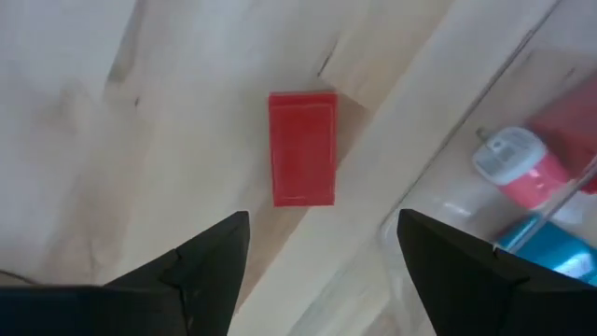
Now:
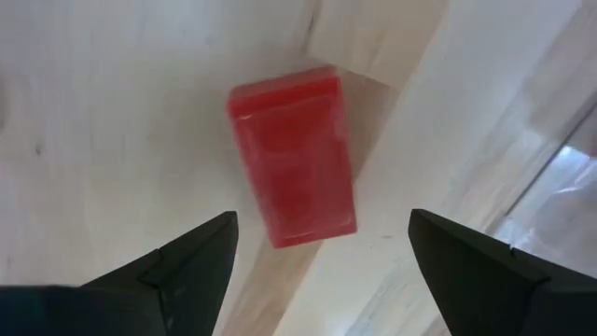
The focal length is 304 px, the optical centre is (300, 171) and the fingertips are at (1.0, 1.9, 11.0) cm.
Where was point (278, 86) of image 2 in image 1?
[299, 93]
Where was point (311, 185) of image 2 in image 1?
[308, 164]
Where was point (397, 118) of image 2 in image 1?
[370, 131]
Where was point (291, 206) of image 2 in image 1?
[292, 175]
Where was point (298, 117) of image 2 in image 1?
[308, 114]
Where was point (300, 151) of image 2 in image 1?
[306, 138]
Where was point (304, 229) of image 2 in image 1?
[298, 194]
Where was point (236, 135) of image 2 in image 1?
[268, 119]
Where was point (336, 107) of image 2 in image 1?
[333, 114]
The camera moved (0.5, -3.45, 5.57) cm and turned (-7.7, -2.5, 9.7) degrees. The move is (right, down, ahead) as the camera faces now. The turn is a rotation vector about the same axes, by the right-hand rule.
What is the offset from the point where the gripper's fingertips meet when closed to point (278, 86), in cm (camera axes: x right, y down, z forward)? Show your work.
In image 1: (299, 93)
Lens distortion: small
Corrected for the turn = (299, 93) rotated by (7.7, 2.5, -9.7) degrees = (295, 48)
Parallax in y = 48 - 86 = -38 px
Pixels from centre = 48 - 171 = -123 px
Depth = (focal length × move down - pixels from centre × move ahead) / parallax = (304 × (-3.45) - (-123) × 5.57) / (-38) = (-1048.8 - (-685.11)) / (-38) = -363.69 / (-38) = 9.6 cm
Right of the camera = (x - centre x) × depth / focal length = (278 - 300) × 9.6 / 304 = -0.7 cm
Down from the camera = (y - centre y) × depth / focal length = (86 - 171) × 9.6 / 304 = -2.7 cm
From the fingertips = (right, down, depth) - fingertips = (-0.7, -2.7, 9.6) - (1.0, 1.9, 11.0) = (-1.7, -4.6, -1.4) cm
Is that point where the fingertips would close? no
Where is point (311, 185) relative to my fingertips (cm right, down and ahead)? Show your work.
In image 1: (308, 164)
Lens distortion: small
Corrected for the turn = (308, 164) rotated by (7.7, 2.5, -9.7) degrees = (317, 120)
Parallax in y = 120 - 185 = -65 px
Pixels from centre = 120 - 171 = -51 px
Depth = (focal length × move down - pixels from centre × move ahead) / parallax = (304 × (-3.45) - (-51) × 5.57) / (-65) = (-1048.8 - (-284.07)) / (-65) = -764.73 / (-65) = 11.8 cm
Right of the camera = (x - centre x) × depth / focal length = (311 - 300) × 11.8 / 304 = 0.4 cm
Down from the camera = (y - centre y) × depth / focal length = (185 - 171) × 11.8 / 304 = 0.5 cm
From the fingertips = (right, down, depth) - fingertips = (0.4, 0.5, 11.8) - (1.0, 1.9, 11.0) = (-0.6, -1.4, 0.8) cm
Is that point where the fingertips would close? maybe
